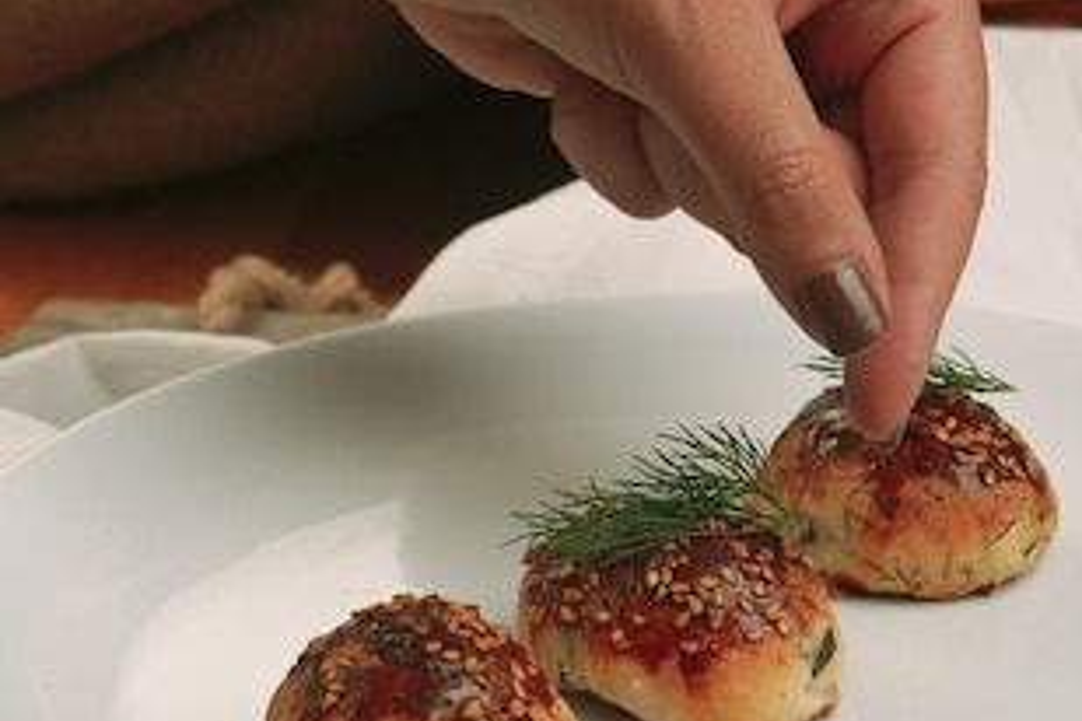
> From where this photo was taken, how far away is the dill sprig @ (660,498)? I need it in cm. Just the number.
79.9
